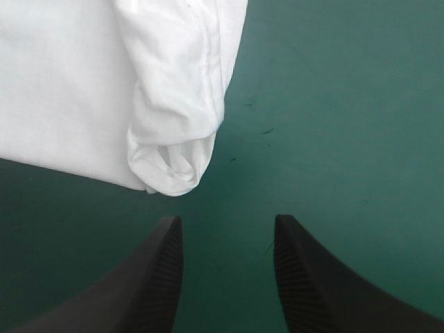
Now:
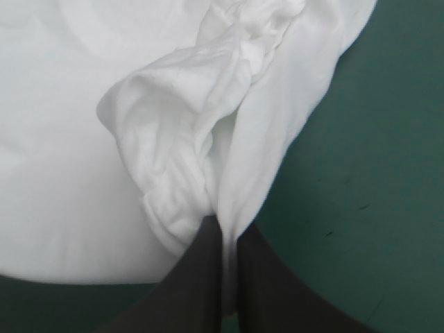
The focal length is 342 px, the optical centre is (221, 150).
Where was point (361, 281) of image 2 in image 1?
[261, 209]
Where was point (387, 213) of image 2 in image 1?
[291, 136]
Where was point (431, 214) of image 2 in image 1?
[334, 136]
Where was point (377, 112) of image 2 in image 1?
[287, 20]
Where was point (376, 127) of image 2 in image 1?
[284, 39]
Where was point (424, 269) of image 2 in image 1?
[323, 193]
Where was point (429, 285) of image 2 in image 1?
[328, 209]
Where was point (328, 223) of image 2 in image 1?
[229, 149]
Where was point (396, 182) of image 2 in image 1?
[302, 103]
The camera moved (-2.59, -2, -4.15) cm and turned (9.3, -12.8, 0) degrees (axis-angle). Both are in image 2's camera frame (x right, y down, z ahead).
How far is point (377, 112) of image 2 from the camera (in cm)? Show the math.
In image 1: (287, 20)
Lens distortion: small
Corrected for the turn = (287, 20) rotated by (-9.3, 12.8, 0) degrees = (366, 74)
Disparity in y = 74 - 112 = -38 px
Pixels from centre = 74 - 150 = -76 px
Depth = (focal length * move down - pixels from centre * move ahead) / disparity = (342 * (-2) - (-76) * (-4.15)) / (-38) = (-684 - 315.4) / (-38) = -999.4 / (-38) = 26.3 cm
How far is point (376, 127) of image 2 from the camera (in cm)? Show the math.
In image 1: (284, 39)
Lens distortion: small
Corrected for the turn = (284, 39) rotated by (-9.3, 12.8, 0) degrees = (364, 93)
Disparity in y = 93 - 127 = -34 px
Pixels from centre = 93 - 150 = -57 px
Depth = (focal length * move down - pixels from centre * move ahead) / disparity = (342 * (-2) - (-57) * (-4.15)) / (-34) = (-684 - 236.55) / (-34) = -920.55 / (-34) = 27.1 cm
